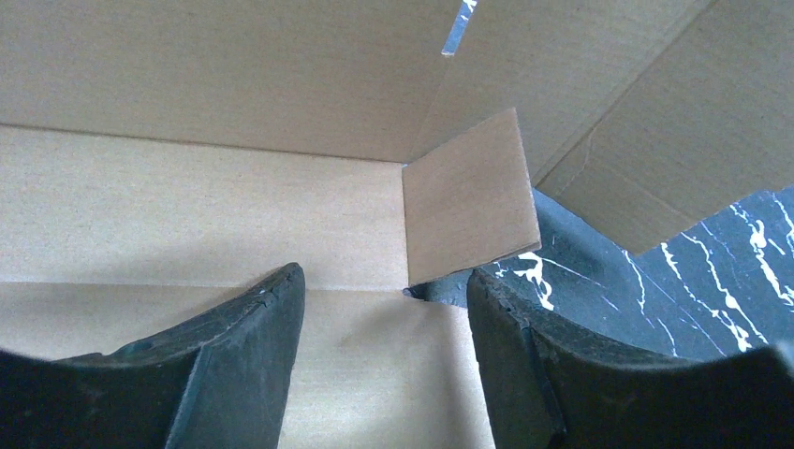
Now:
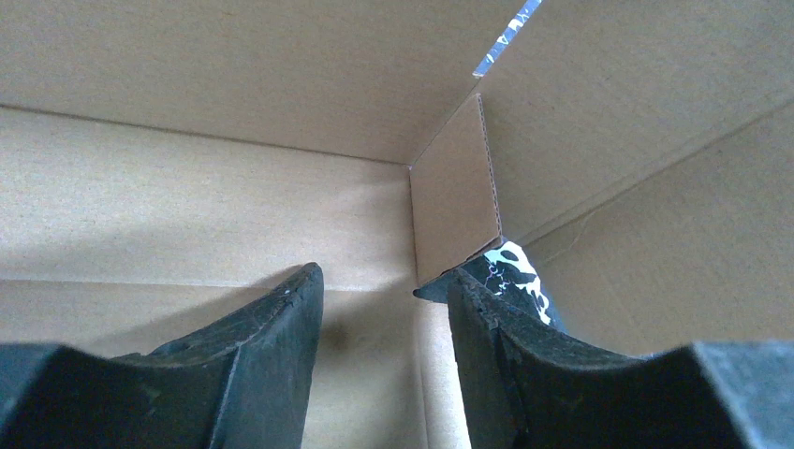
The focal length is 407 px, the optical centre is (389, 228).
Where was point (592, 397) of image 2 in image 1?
on the gripper
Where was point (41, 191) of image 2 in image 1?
[43, 200]
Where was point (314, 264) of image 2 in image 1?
[294, 264]
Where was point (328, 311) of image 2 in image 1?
[311, 311]
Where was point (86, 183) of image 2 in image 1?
[84, 192]
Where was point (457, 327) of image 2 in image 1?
on the gripper
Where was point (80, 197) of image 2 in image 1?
[78, 205]
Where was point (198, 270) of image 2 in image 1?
[184, 271]
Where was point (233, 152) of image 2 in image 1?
[223, 157]
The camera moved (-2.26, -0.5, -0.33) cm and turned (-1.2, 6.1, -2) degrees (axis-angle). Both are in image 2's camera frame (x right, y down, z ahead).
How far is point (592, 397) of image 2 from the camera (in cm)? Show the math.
Same point in image 1: it moves with the camera, so can't triangulate
Depth: about 4.7 cm
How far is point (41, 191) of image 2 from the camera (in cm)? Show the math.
Same point in image 1: (43, 200)
Lens distortion: small
Corrected for the turn = (43, 200) rotated by (1.2, -6.1, 2) degrees = (-39, 174)
Disparity in x = -39 - 41 = -80 px
Pixels from centre = -39 - 389 = -428 px
Depth = (focal length * move right - pixels from centre * move ahead) / disparity = (407 * (-2.26) - (-428) * (-0.33)) / (-80) = (-919.82 - 141.24) / (-80) = -1061.06 / (-80) = 13.3 cm
